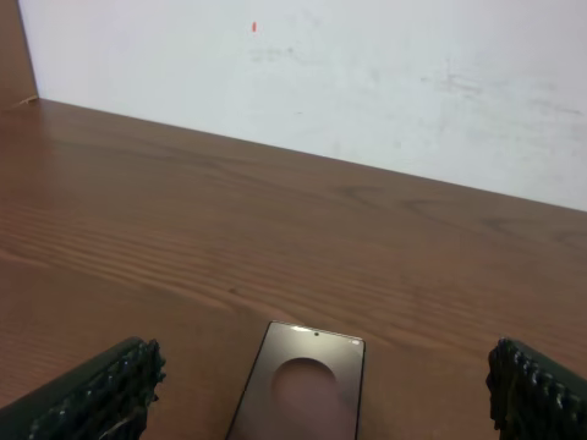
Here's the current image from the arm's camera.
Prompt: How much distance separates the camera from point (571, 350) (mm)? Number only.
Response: 325

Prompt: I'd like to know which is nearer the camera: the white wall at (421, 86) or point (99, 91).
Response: white wall at (421, 86)

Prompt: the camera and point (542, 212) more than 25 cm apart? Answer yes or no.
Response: yes

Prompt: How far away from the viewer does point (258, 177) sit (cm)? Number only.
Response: 53.0

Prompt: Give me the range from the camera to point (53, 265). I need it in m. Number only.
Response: 0.353

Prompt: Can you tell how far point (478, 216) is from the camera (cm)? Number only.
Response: 51.2

